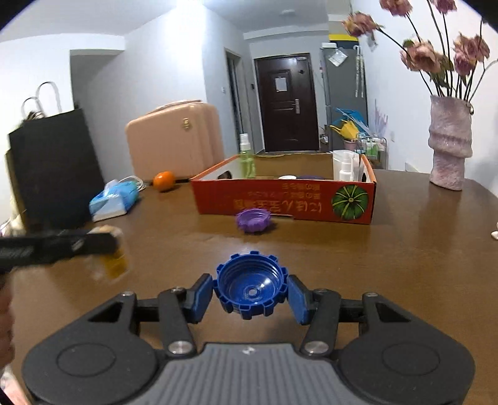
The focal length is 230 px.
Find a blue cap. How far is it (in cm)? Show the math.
Pixel: (249, 286)
Opposite edges: (215, 291), (286, 278)
Span in pixels = sqrt((286 - 215)^2 + (291 - 278)^2) = 72 px
True span: about 4.3 cm
Depth = focal length * true span / span in pixels = 230 * 4.3 / 72 = 13.7 cm
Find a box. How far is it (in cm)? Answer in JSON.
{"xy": [222, 192], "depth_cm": 40.8}
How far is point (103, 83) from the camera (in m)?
2.776
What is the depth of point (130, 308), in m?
0.074
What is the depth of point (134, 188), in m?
0.586
